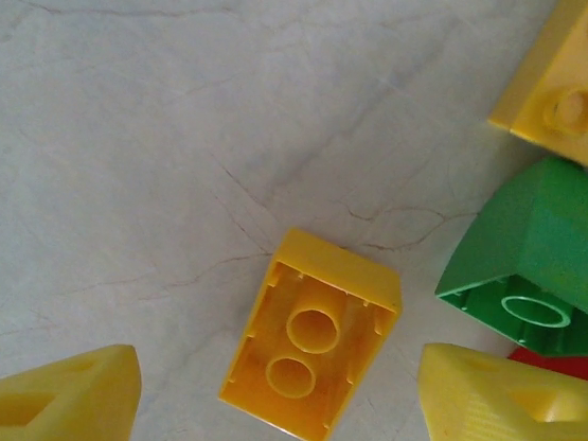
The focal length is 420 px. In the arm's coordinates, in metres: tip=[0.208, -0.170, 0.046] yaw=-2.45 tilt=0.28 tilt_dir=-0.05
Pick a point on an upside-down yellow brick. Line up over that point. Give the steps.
Upside-down yellow brick: pixel (310, 351)
Where the gripper would land: (287, 337)
Error right in the picture ≈ 0.006 m
Error up in the picture ≈ -0.002 m
Picture right, in the arm's axes = (cos(yaw), sin(yaw)) = (cos(-2.45), sin(-2.45)) = (-0.770, -0.638)
Picture up, in the arm's axes = (-sin(yaw), cos(yaw)) = (0.638, -0.770)
Move = error right × picture right + error up × picture up = 0.006 × (-0.770, -0.638) + (-0.002) × (0.638, -0.770) = (-0.006, -0.002) m
New position = tip + move = (0.208, -0.170) + (-0.006, -0.002) = (0.202, -0.172) m
Distance to move = √((-0.006)² + (-0.002)²) = 0.006 m
Lined up before moving (within 0.02 m)? 0.006 < 0.02, so yes
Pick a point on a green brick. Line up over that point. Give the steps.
Green brick: pixel (546, 261)
Where the gripper would land: (287, 337)
Error right in the picture ≈ 0.051 m
Error up in the picture ≈ 0.028 m
Picture right, in the arm's axes = (cos(yaw), sin(yaw)) = (cos(-2.45), sin(-2.45)) = (-0.770, -0.638)
Picture up, in the arm's axes = (-sin(yaw), cos(yaw)) = (0.638, -0.770)
Move = error right × picture right + error up × picture up = 0.051 × (-0.770, -0.638) + 0.028 × (0.638, -0.770) = (-0.021, -0.054) m
New position = tip + move = (0.208, -0.170) + (-0.021, -0.054) = (0.187, -0.224) m
Distance to move = √((-0.021)² + (-0.054)²) = 0.058 m
Lined up before moving (within 0.02 m)? 0.058 ≥ 0.02, so no
